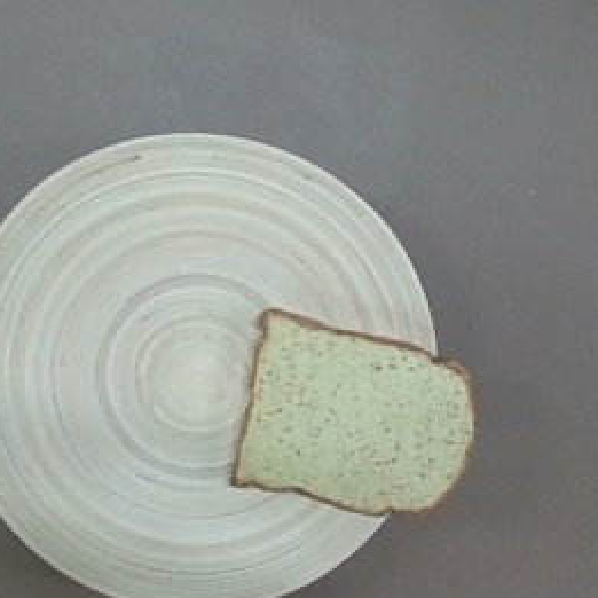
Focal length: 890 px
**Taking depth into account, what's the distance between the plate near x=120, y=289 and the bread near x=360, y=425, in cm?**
About 17.2 centimeters.

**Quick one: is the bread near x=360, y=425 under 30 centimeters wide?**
Yep.

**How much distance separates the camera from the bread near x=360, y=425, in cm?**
About 54.9 centimeters.

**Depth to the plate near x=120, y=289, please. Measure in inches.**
About 22.0 inches.

